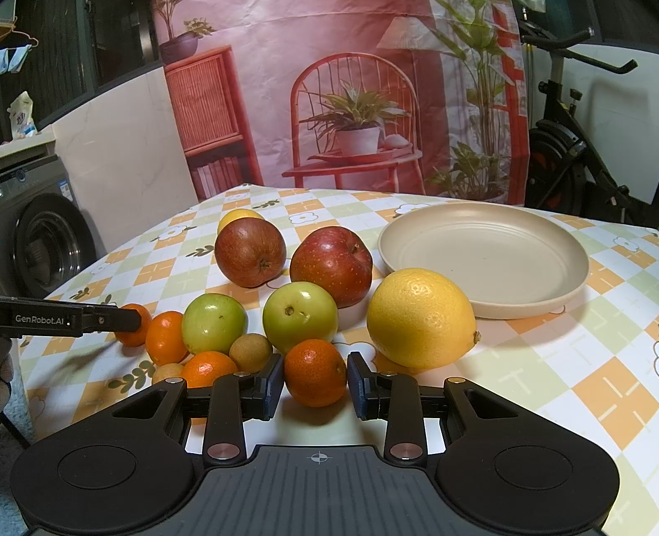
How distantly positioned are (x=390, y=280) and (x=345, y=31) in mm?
921

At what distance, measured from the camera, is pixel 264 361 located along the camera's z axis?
0.600 feet

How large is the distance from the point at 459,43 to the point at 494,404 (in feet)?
3.811

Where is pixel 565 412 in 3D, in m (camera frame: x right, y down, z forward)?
(0.133, 0.077, 0.121)

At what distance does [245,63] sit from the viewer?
73.6cm

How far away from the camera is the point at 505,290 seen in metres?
0.220

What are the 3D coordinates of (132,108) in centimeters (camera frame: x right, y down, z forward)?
(-77.9, -66.0, 94.3)

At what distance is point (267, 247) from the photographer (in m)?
0.267

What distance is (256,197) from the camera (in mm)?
586

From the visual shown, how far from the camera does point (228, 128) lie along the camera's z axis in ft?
2.678

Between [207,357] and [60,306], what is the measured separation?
4.06 inches

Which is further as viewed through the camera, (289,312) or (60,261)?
(60,261)

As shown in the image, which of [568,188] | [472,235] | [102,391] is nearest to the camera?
[102,391]

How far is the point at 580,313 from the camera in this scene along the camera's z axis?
182 millimetres

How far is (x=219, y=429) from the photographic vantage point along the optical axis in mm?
63

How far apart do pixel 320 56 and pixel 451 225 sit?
2.457ft

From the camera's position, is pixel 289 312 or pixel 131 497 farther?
pixel 289 312

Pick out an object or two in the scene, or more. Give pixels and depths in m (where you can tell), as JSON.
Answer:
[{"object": "large lemon", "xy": [419, 319], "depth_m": 0.149}, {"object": "washing machine", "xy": [43, 242]}, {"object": "beige plate", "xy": [484, 255], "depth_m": 0.270}]
